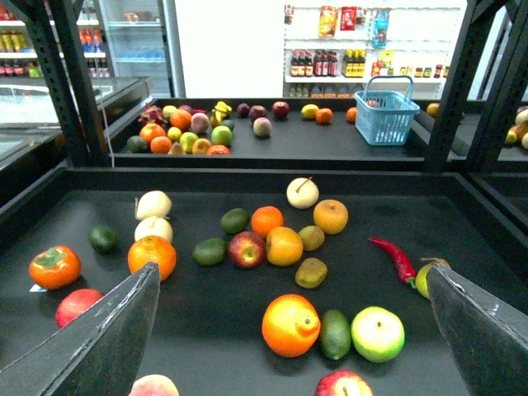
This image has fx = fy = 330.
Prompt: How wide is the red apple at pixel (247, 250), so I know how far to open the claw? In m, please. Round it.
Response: 0.08

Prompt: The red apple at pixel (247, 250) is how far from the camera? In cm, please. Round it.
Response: 69

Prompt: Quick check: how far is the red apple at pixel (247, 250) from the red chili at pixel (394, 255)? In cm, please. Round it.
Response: 33

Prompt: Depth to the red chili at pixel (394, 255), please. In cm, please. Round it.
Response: 73

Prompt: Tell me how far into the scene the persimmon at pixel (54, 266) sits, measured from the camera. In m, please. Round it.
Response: 0.64

